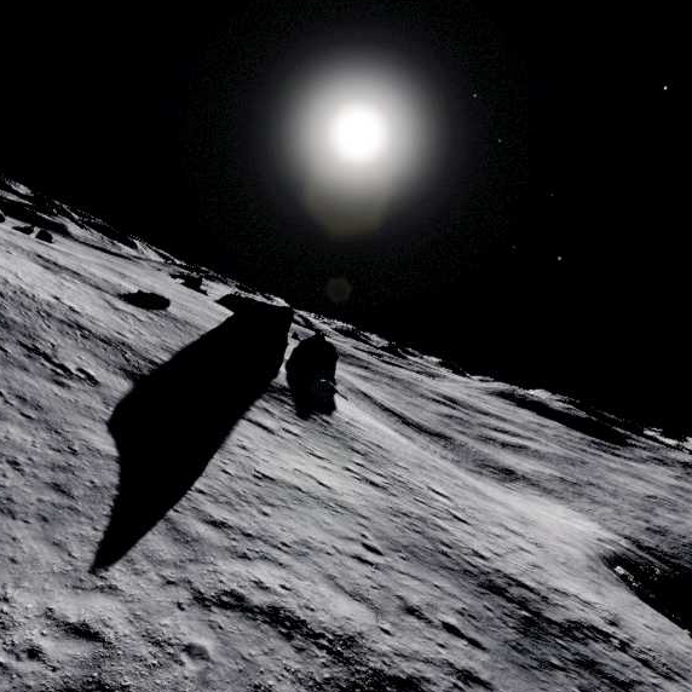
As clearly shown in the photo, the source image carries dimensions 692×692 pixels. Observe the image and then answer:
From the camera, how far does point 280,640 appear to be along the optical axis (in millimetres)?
8711

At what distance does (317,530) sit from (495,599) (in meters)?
7.08

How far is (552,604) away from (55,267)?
40.9 metres

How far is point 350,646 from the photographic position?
9427mm

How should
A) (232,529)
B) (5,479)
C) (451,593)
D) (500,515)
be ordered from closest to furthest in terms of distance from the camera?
(5,479) < (232,529) < (451,593) < (500,515)

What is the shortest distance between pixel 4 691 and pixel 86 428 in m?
8.48

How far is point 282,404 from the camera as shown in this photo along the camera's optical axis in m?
27.4

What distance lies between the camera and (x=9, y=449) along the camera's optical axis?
10190 millimetres

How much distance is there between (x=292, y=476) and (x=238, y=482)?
2.99 m

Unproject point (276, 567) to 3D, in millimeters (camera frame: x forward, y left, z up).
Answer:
(11000, 1970, -6204)

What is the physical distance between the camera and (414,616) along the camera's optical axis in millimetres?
11598

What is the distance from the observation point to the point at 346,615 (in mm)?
10408

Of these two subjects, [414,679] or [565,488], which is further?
[565,488]

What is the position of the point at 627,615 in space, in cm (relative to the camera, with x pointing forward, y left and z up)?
(1899, -1307, -1255)

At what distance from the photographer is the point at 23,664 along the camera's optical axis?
6.14 m

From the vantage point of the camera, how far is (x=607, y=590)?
21.1 m

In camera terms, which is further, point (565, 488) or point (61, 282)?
point (565, 488)

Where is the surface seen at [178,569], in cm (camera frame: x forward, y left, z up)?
(940, 405, -537)

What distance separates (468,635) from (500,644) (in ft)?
3.85

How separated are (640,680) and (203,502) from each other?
1591 centimetres

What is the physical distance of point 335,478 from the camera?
18.7 metres

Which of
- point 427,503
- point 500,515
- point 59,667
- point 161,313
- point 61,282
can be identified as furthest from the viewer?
point 161,313

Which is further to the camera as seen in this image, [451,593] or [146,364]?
[146,364]
